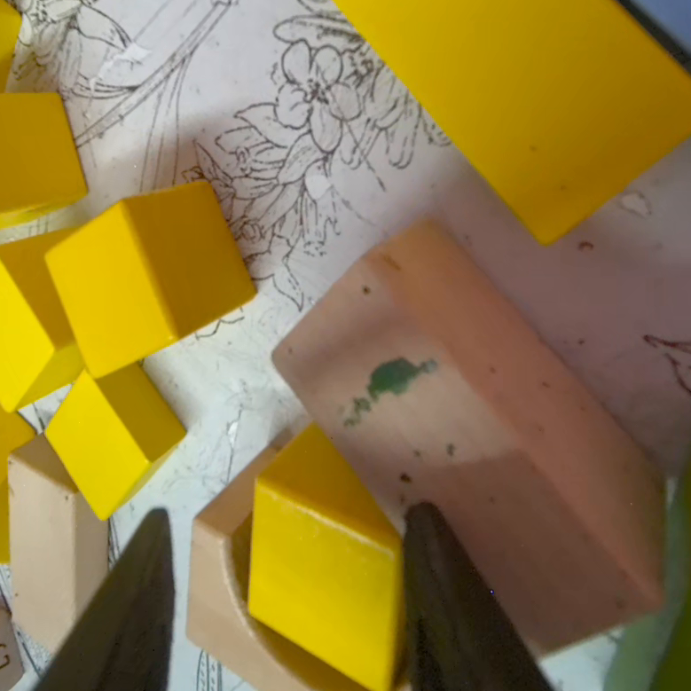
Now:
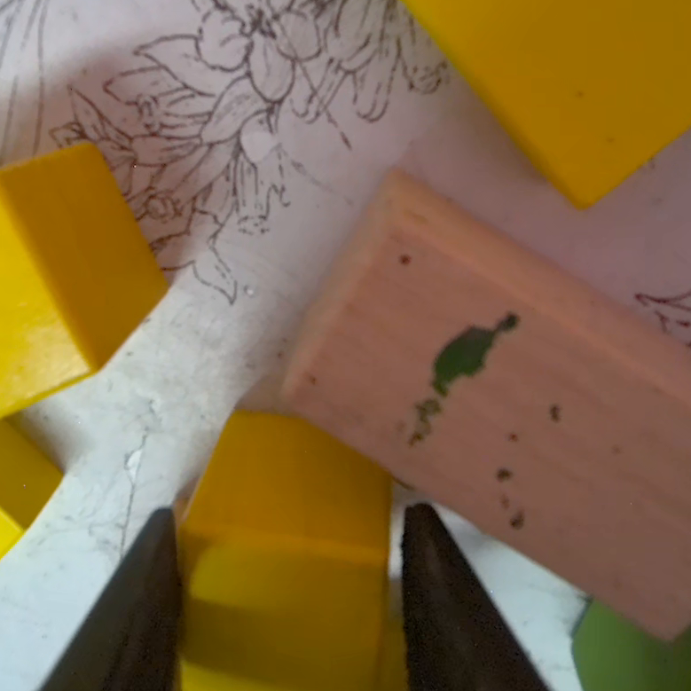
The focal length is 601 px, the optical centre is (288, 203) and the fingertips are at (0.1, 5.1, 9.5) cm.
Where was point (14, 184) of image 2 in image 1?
[135, 206]
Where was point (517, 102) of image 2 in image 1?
[481, 155]
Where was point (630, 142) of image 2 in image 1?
[580, 190]
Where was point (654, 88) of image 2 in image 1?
[599, 143]
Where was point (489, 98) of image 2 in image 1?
[460, 152]
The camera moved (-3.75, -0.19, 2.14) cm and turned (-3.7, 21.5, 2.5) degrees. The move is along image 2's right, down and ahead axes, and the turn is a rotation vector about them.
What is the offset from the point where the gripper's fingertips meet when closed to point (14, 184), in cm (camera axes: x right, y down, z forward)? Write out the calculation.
Same point in image 1: (135, 206)
Lens distortion: small
Corrected for the turn = (135, 206) rotated by (3.7, -21.5, -2.5) degrees = (-146, 177)
Shift in x = -146 − 14 = -160 px
Pixels from centre = -146 − 288 = -434 px
Depth = (focal length × move right − pixels from centre × move ahead) / shift = (601 × (-3.75) − (-434) × 2.14) / (-160) = (-2253.75 − (-928.76)) / (-160) = -1324.99 / (-160) = 8.3 cm
Right of the camera = (x − centre x) × depth / focal length = (14 − 288) × 8.3 / 601 = -3.8 cm
Down from the camera = (y − centre y) × depth / focal length = (184 − 203) × 8.3 / 601 = -0.3 cm
Offset = (right, down, depth) − fingertips = (-3.8, -0.3, 8.3) − (0.1, 5.1, 9.5) = (-3.9, -5.4, -1.2) cm
Would the fingertips close on that exact spot? no
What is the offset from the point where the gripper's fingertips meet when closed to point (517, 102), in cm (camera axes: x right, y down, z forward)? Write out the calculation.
Same point in image 1: (481, 155)
Lens distortion: small
Corrected for the turn = (481, 155) rotated by (3.7, -21.5, -2.5) degrees = (247, 115)
Shift in x = 247 − 517 = -270 px
Pixels from centre = 247 − 288 = -41 px
Depth = (focal length × move right − pixels from centre × move ahead) / shift = (601 × (-3.75) − (-41) × 2.14) / (-270) = (-2253.75 − (-87.74)) / (-270) = -2166.01 / (-270) = 8.0 cm
Right of the camera = (x − centre x) × depth / focal length = (517 − 288) × 8.0 / 601 = 3.0 cm
Down from the camera = (y − centre y) × depth / focal length = (102 − 203) × 8.0 / 601 = -1.3 cm
Offset = (right, down, depth) − fingertips = (3.0, -1.3, 8.0) − (0.1, 5.1, 9.5) = (2.9, -6.4, -1.5) cm
Would the fingertips close on that exact spot? no
